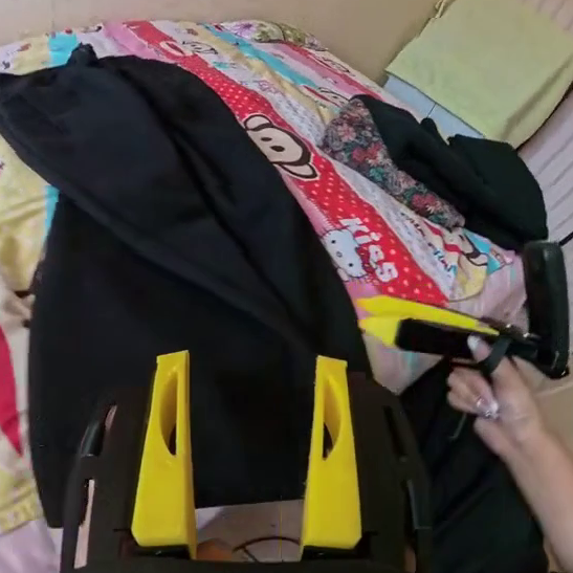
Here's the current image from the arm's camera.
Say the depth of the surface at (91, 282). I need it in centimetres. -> 26.6 centimetres
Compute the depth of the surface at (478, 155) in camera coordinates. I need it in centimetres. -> 79.4 centimetres
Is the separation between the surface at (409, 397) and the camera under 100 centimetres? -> yes
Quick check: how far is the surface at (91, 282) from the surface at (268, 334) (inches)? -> 7.6 inches
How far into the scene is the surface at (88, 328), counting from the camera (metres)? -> 0.239 metres
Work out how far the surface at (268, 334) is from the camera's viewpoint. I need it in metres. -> 0.303 metres
